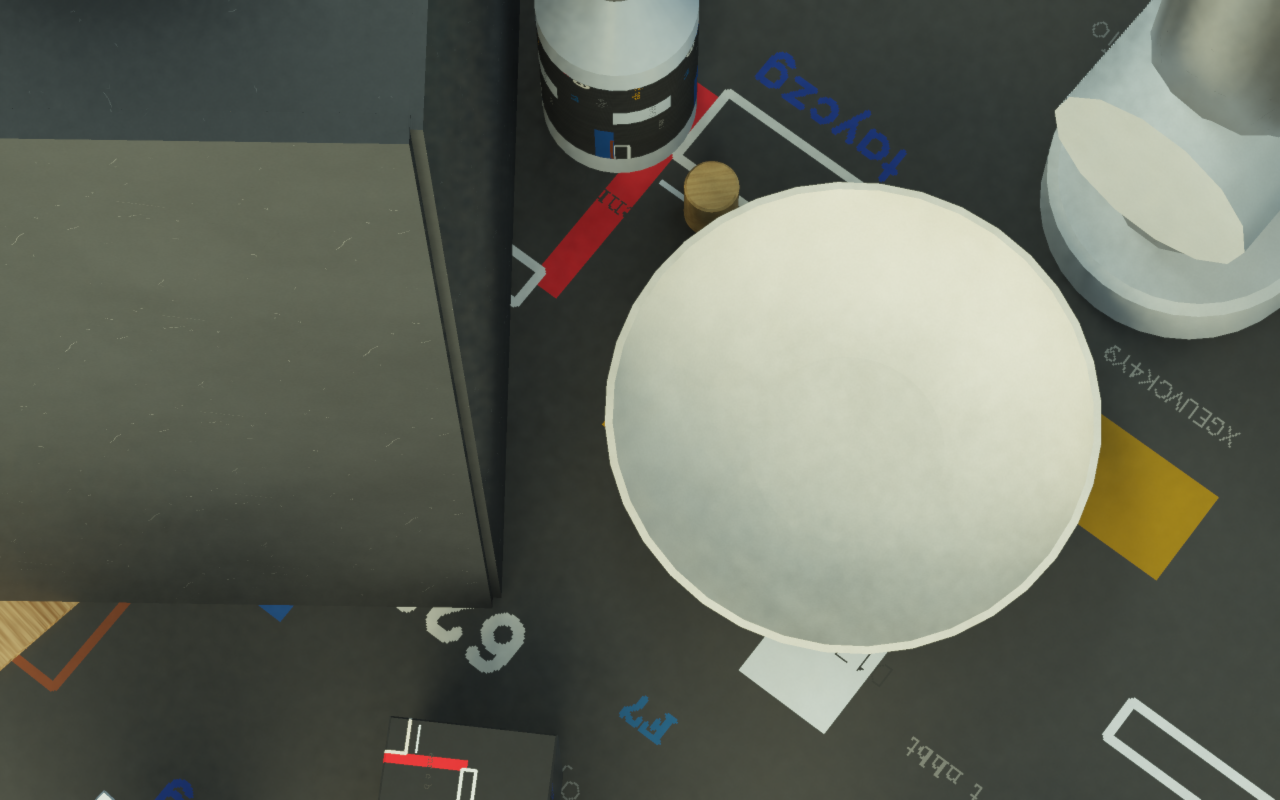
(1) If I'm looking through this camera, how far away is the cylinder at pixel 709,193?
Options: 2.8 ft | 4.6 ft | 1.7 ft
Solution: 4.6 ft
(2) Where along the depth axis is the bowl at pixel 853,418, counting from the camera?
Options: 10.1 ft | 4.6 ft
Solution: 4.6 ft
(3) Determine the distance from the spot at pixel 561,722 to the spot at pixel 685,498.
Options: 0.3 ft | 0.7 ft
Solution: 0.3 ft
(4) Depth reading at the spot at pixel 702,472?
Options: 4.5 ft | 9.1 ft | 1.1 ft | 2.3 ft
Solution: 4.5 ft
(5) Find the depth of the spot at pixel 561,722.
Options: 4.5 ft | 7.8 ft
Solution: 4.5 ft
(6) How far is the spot at pixel 505,412 from me, looking through this camera?
Options: 4.5 ft | 2.8 ft
Solution: 4.5 ft
(7) Can you tell me which is farther away, the spot at pixel 69,532 or the spot at pixel 159,363?
Options: the spot at pixel 69,532 | the spot at pixel 159,363
Solution: the spot at pixel 69,532
